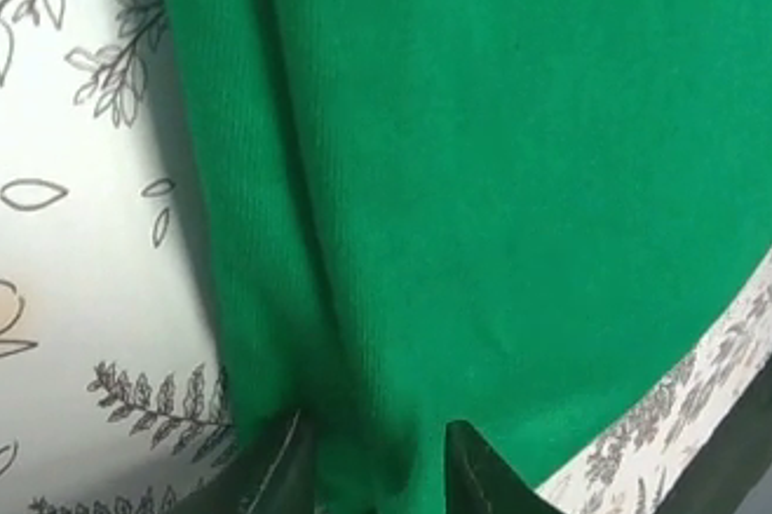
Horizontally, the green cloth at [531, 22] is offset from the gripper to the right.
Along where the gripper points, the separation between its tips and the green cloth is 47 millimetres.
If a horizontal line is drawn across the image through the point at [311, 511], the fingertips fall above it.
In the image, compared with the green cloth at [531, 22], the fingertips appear lower.
